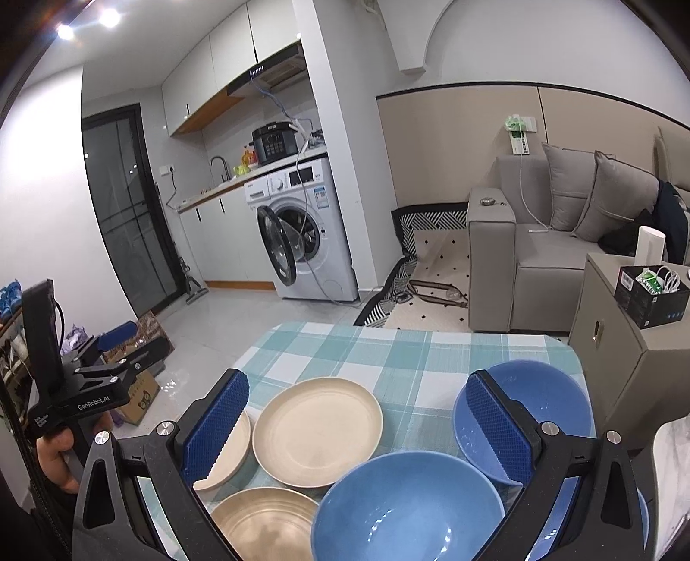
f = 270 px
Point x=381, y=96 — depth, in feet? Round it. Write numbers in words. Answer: four feet
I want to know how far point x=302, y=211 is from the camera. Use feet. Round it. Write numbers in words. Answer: four feet
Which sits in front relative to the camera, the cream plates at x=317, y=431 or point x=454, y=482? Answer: point x=454, y=482
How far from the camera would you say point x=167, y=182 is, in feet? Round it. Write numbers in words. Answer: six feet
